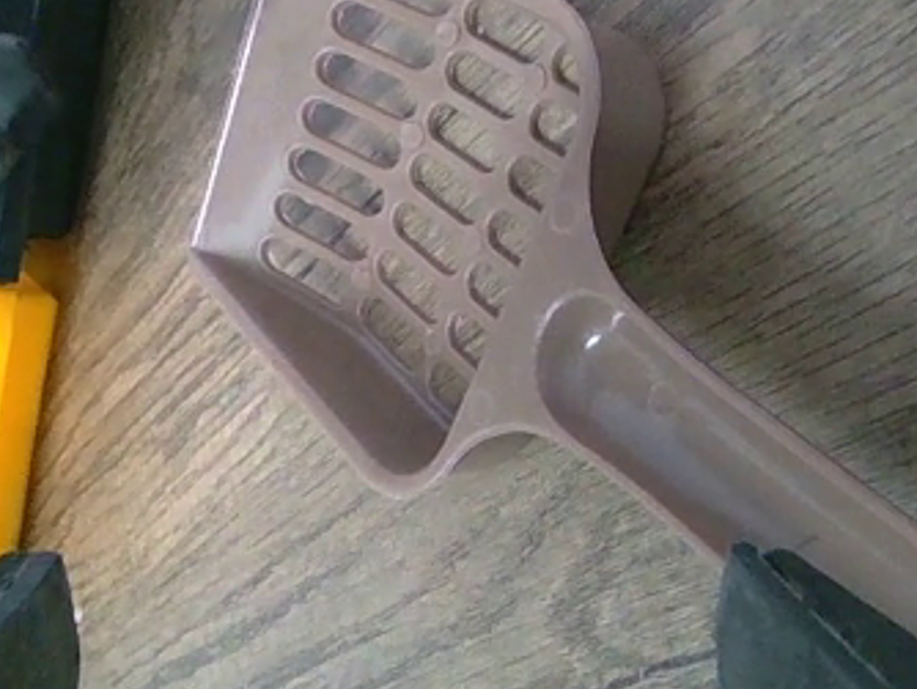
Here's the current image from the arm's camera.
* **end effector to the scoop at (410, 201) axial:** 12 centimeters
